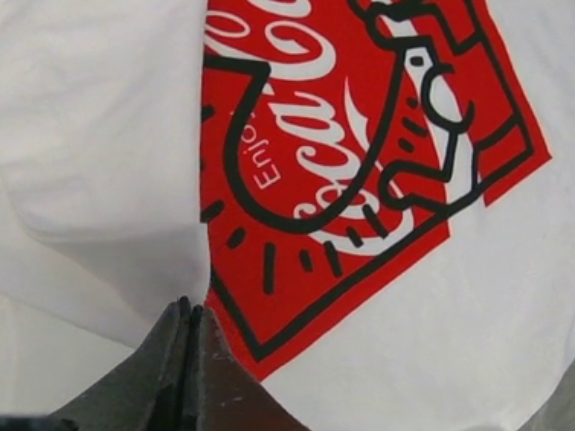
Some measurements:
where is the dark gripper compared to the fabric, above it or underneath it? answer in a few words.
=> above the fabric
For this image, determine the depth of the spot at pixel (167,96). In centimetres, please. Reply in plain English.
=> The depth is 26.2 cm.
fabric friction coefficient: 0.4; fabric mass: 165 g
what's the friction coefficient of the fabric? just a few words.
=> 0.4
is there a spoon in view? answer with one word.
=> no
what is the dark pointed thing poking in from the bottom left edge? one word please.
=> gripper
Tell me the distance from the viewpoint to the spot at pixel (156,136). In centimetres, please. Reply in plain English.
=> Looks like 26.0 cm.
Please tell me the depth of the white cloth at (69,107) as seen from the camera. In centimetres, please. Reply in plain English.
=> It's 25.2 cm away.
